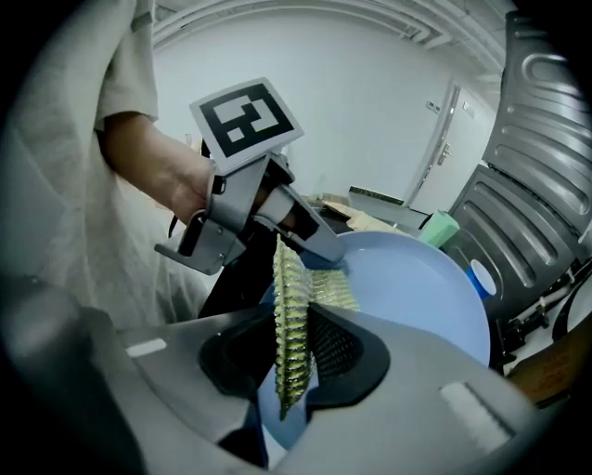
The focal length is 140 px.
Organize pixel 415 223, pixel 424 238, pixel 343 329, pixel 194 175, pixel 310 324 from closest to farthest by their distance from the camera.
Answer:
pixel 343 329, pixel 310 324, pixel 194 175, pixel 424 238, pixel 415 223

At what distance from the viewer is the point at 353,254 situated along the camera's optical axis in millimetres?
160

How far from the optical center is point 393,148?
1.36m

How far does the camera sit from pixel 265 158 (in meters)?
0.10

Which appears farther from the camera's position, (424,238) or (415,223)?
(415,223)

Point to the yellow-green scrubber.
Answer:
[290, 306]

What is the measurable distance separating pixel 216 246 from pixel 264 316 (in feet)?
0.28

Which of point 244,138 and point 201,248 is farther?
point 201,248

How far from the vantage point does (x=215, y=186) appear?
0.322 feet

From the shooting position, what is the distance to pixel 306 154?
1.66 meters

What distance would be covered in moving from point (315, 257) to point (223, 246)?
9.2cm

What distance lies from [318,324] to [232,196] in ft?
0.34

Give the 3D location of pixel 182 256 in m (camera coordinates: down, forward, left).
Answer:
(0.019, 0.115, 0.110)

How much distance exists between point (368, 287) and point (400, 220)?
1.91 m

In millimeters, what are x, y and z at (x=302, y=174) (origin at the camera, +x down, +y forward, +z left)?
(-881, 1850, -82)

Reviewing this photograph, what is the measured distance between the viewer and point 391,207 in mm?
1783

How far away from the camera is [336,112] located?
125.5cm

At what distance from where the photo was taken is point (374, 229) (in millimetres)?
241
